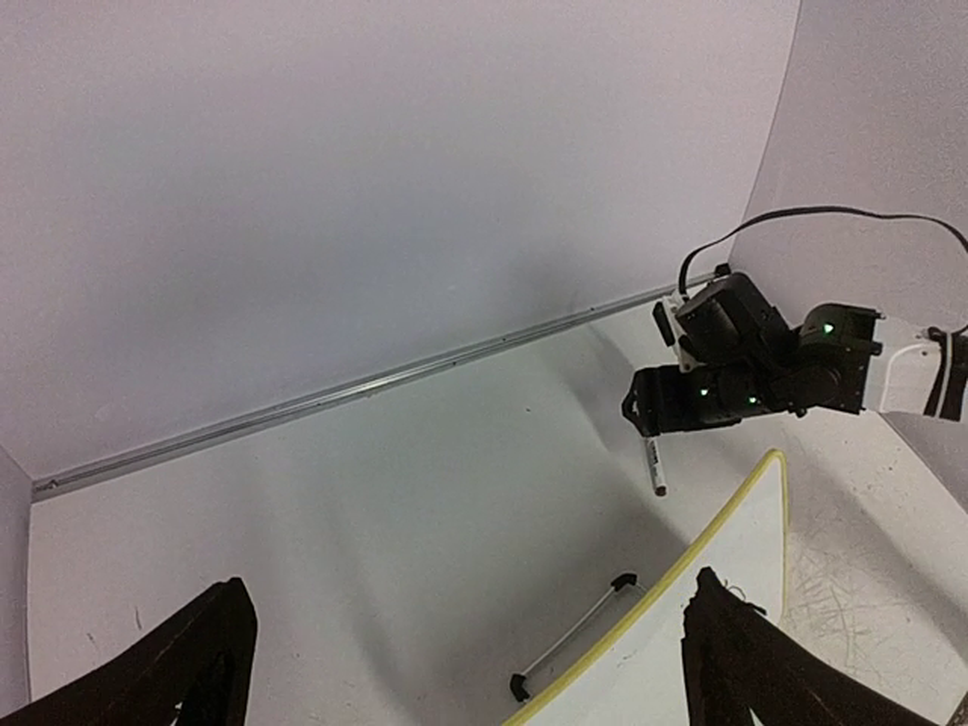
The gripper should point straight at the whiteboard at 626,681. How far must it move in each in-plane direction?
right: 0.090 m, down: 0.192 m
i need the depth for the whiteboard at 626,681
0.249 m
